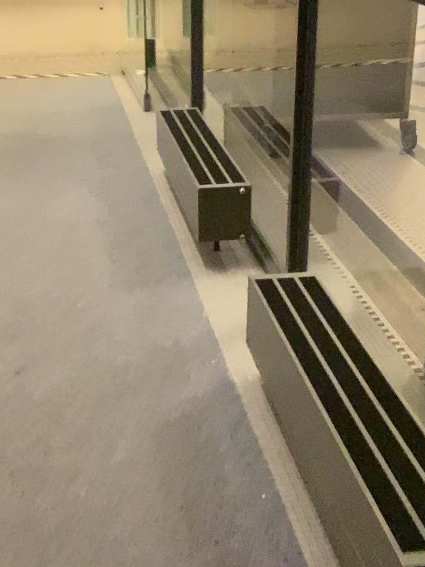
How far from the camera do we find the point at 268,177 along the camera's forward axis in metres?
3.56

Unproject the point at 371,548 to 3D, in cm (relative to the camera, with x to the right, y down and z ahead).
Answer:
(29, 48, 174)

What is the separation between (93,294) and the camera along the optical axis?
3217mm

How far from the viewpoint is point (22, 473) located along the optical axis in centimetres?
229

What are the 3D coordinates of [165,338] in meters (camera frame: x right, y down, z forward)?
(-0.14, 0.17, 2.92)

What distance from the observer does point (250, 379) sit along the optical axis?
8.80 ft

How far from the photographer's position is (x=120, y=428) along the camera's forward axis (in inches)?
97.3

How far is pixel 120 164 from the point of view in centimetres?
456

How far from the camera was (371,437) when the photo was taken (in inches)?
75.5

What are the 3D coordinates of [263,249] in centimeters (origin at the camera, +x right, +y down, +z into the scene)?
(16, -11, 297)

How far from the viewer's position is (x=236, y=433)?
244 centimetres

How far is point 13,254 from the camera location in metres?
3.53
